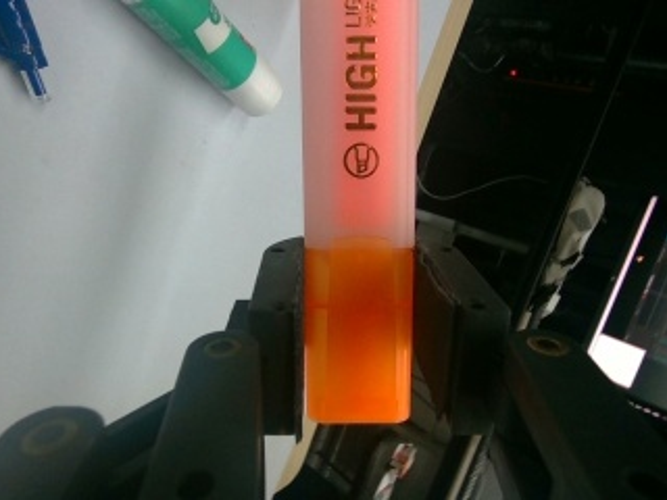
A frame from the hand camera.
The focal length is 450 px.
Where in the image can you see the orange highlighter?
x=359, y=209

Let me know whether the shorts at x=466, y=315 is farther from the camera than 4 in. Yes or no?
I don't see any shorts in this image.

